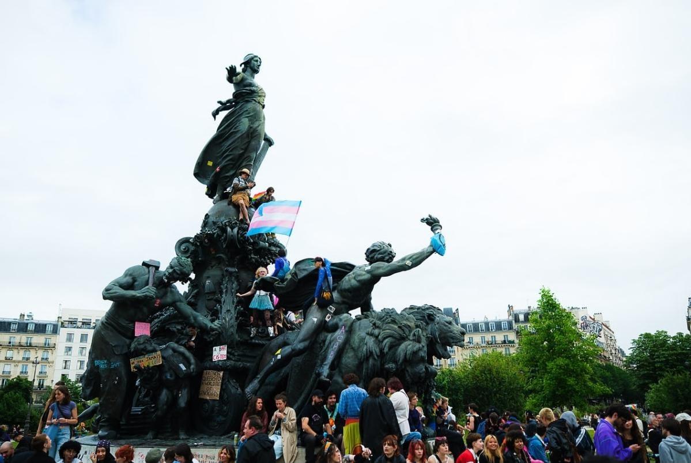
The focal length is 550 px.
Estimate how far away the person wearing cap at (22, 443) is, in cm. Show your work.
Edges: (20, 432), (20, 452)
Real span ~ 29.8 cm
Apparent span = 452 - 432 = 20 px
Depth = focal length * real span / apparent span = 550 * 29.8 / 20 = 819.5 cm
